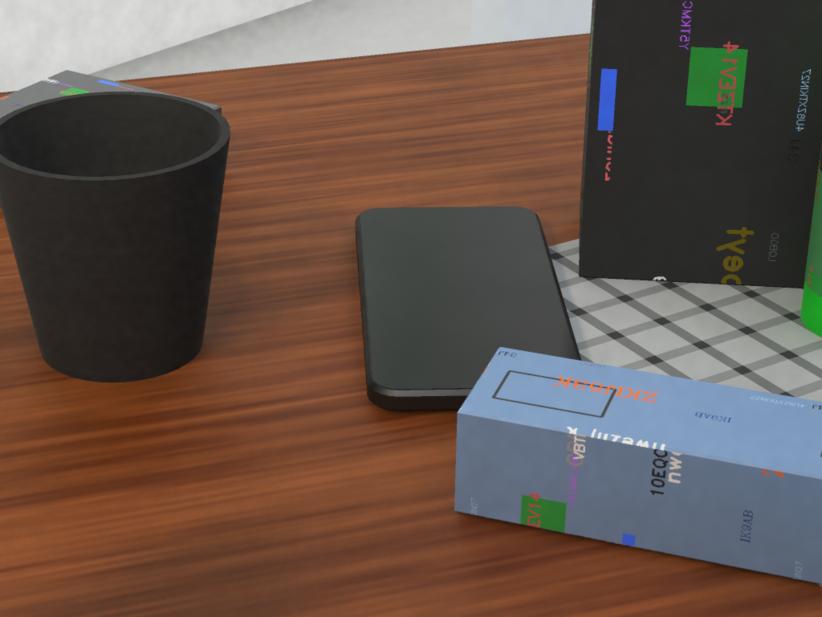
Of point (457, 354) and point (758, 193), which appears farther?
point (758, 193)

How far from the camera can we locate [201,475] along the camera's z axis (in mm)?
568

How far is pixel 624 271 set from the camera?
69.4 centimetres

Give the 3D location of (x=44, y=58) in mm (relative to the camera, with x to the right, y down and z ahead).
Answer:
(-725, -495, 3589)

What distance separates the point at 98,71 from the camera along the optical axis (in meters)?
3.710

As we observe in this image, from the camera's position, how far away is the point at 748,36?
0.648m

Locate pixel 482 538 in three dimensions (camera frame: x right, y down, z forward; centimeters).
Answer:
(2.1, 6.8, 53.9)

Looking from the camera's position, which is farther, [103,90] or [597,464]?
[103,90]

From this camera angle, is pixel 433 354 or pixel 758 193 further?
pixel 758 193

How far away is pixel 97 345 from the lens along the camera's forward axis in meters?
0.612

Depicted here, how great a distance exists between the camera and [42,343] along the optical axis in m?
0.626

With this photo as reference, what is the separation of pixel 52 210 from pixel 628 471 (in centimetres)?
20.3

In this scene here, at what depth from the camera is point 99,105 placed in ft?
2.113

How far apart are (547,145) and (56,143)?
26.1cm

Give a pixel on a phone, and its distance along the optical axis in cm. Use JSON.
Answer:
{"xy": [453, 300], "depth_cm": 66.0}

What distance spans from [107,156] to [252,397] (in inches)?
4.23

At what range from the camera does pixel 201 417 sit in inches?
23.64

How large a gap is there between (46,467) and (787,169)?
0.953 feet
